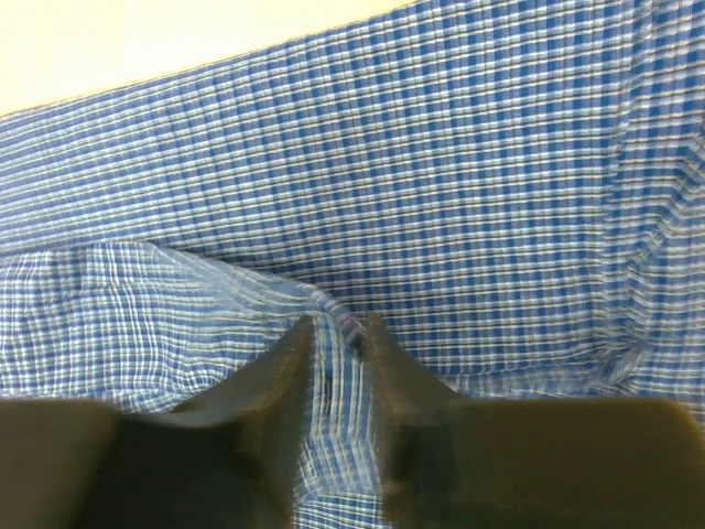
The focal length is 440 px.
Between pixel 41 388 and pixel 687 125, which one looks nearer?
pixel 687 125

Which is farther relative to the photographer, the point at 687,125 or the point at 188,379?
the point at 188,379

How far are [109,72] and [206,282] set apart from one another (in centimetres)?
11.6

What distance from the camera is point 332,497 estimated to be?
0.679 ft

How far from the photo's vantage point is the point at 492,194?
0.17 metres

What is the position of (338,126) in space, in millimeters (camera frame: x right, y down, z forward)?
(-7, -60, 184)

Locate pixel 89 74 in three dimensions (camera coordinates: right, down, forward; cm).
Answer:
(-13.4, -9.8, 21.7)

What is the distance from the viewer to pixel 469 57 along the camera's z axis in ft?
0.55

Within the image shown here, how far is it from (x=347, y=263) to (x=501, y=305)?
0.221 feet

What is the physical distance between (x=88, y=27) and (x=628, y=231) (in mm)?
262

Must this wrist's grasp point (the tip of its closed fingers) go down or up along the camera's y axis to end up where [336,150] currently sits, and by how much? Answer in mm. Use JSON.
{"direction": "up", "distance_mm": 69}

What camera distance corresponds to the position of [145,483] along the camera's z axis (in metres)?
0.04

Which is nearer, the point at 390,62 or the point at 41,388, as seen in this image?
the point at 390,62

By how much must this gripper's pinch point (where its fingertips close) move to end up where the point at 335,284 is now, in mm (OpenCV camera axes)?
(-3, -11, 47)

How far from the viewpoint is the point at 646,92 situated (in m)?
0.15

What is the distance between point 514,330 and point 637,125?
0.09 m

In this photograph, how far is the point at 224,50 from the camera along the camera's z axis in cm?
19.6

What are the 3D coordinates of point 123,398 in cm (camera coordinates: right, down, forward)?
(-12.2, 6.9, 22.8)

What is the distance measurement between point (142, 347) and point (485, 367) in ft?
0.56

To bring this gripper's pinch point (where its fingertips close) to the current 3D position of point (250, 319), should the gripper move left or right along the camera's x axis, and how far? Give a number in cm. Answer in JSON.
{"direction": "left", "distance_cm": 4.3}

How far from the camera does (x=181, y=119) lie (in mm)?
200

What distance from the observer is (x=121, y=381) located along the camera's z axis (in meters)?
0.23

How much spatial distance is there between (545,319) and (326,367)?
0.303 ft

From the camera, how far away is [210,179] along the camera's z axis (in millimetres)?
202

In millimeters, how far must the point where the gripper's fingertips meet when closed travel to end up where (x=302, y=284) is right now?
50
